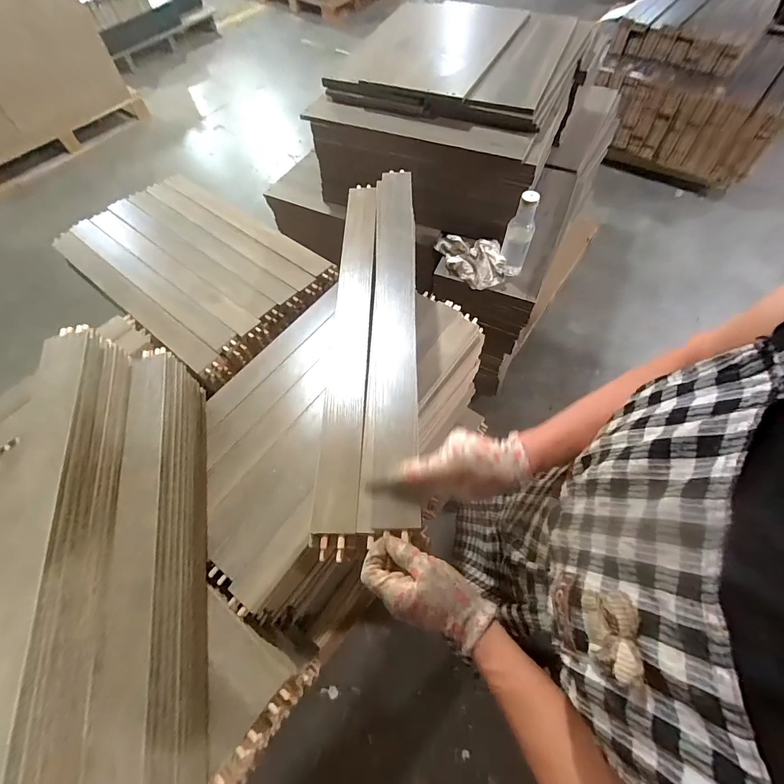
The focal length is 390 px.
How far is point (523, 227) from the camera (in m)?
0.93
